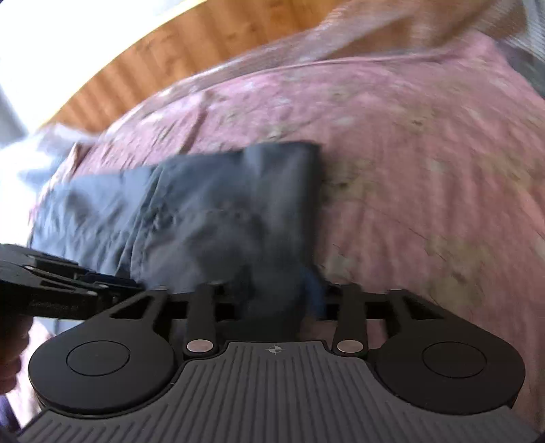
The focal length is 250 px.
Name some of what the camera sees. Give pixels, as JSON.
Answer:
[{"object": "pink bed cover", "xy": [425, 170]}]

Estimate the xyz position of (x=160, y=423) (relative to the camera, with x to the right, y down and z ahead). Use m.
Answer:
(-0.022, 0.036, 0.034)

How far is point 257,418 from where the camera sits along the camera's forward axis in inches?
1.50

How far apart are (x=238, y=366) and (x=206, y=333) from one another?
0.057ft

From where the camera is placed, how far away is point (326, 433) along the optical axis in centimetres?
3.5

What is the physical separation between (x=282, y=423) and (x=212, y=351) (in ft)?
0.090

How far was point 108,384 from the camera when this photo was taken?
0.040m

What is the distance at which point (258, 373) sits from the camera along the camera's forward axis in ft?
0.165

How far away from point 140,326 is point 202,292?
1.19 inches

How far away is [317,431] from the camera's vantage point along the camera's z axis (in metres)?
0.035

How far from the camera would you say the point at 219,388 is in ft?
0.148

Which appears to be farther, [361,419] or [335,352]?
[335,352]

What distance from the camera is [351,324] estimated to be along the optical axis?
71 mm

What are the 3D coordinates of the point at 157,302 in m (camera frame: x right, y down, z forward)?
(-0.042, 0.025, 0.080)

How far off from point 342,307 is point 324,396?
42 mm

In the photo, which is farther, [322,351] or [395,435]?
[322,351]

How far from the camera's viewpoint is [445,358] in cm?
4.8
